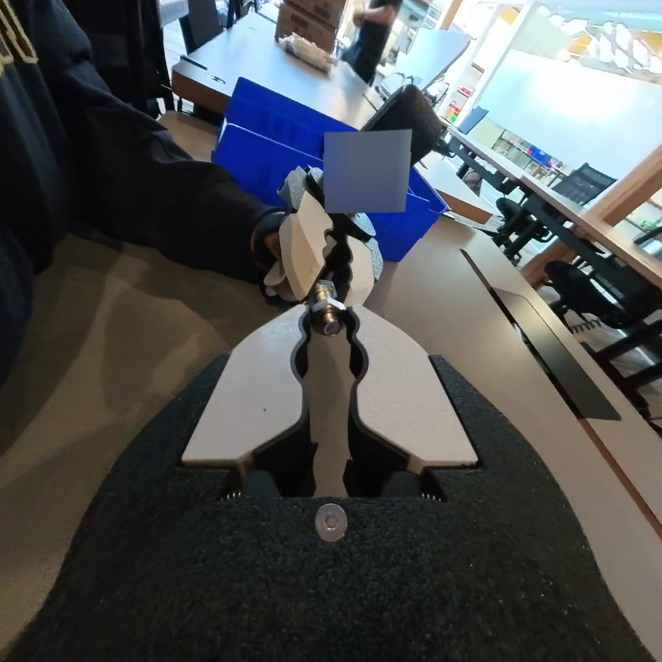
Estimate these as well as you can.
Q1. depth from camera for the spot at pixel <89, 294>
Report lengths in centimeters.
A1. 21.0 centimeters

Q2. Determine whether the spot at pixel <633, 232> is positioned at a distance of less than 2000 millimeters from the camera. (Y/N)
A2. N

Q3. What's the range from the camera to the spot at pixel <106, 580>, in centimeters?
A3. 4.4 centimeters

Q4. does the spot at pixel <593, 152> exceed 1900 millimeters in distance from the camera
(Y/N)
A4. Y

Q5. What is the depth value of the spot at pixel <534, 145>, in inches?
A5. 167.0 inches

